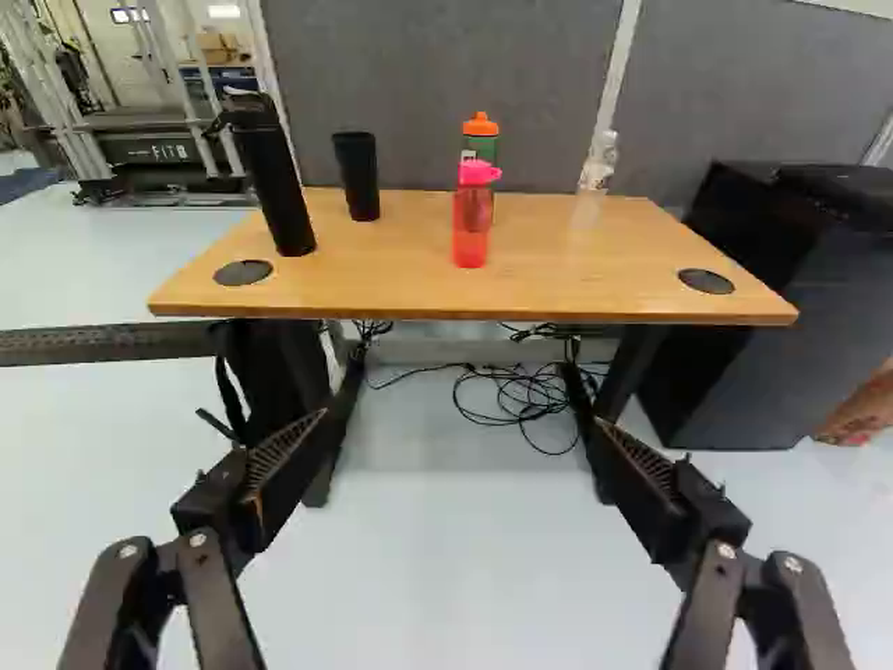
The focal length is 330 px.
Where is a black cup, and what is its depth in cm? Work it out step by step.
Location: (357, 176)
Endpoints: (342, 177), (376, 175)
Size in the image = sqrt((376 - 342)^2 + (177 - 175)^2) = 34 px
True size: about 7.3 cm
Distance from the camera = focal length * true size / size in the image = 330 * 7.3 / 34 = 70.9 cm
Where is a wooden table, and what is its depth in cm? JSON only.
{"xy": [377, 289], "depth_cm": 55.2}
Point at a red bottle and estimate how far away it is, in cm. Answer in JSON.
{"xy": [470, 231], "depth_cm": 56.8}
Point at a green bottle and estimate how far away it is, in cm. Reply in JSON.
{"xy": [482, 148], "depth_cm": 63.1}
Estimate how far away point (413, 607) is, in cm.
77.6
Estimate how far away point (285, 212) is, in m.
0.58
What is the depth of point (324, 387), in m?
0.96
